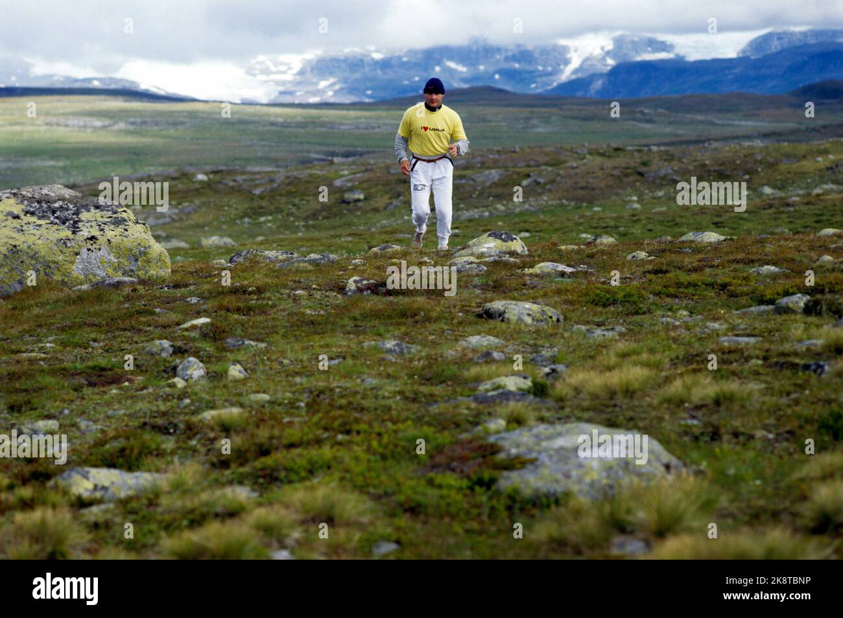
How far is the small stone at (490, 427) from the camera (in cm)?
727.3
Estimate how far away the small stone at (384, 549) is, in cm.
528.1
